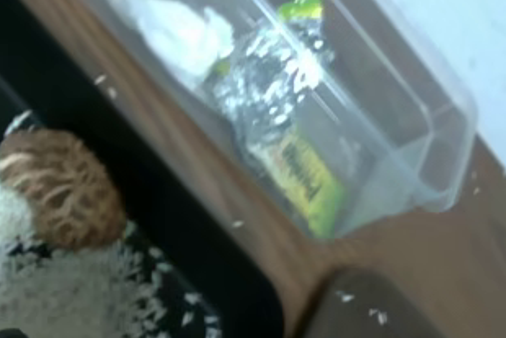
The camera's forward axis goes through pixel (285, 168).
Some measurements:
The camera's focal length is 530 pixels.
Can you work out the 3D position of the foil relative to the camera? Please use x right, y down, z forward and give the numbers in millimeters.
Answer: [-4, -70, 336]
